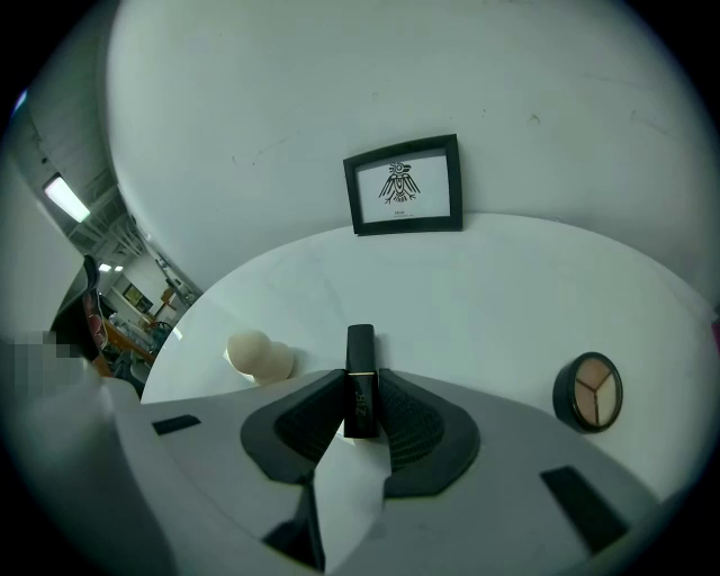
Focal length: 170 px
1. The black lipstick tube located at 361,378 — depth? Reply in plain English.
It's roughly 10.6 centimetres from the lens.
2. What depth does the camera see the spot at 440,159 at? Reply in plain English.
16.1 centimetres from the camera.
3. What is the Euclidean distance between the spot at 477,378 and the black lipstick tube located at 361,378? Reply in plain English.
~7.6 centimetres
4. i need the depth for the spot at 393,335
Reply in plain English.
Estimated at 13.2 centimetres.
